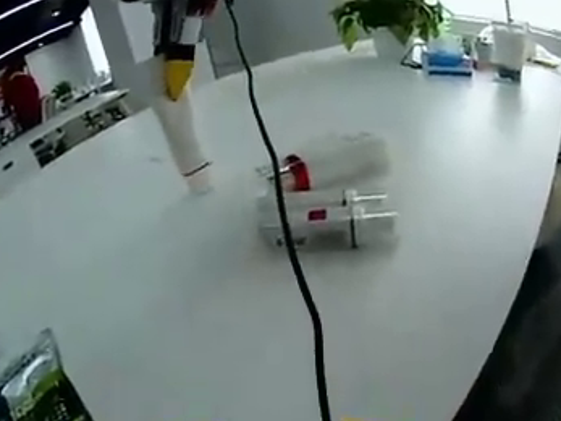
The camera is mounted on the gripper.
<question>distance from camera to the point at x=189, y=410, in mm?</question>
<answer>186 mm.</answer>
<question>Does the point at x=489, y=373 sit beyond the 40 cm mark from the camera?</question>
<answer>No.</answer>
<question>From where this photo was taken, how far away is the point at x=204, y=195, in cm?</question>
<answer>43.1 cm.</answer>
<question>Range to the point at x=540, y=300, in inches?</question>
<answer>7.8 in.</answer>
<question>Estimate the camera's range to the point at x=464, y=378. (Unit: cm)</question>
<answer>17.0 cm.</answer>
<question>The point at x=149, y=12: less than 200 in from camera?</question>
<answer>Yes.</answer>
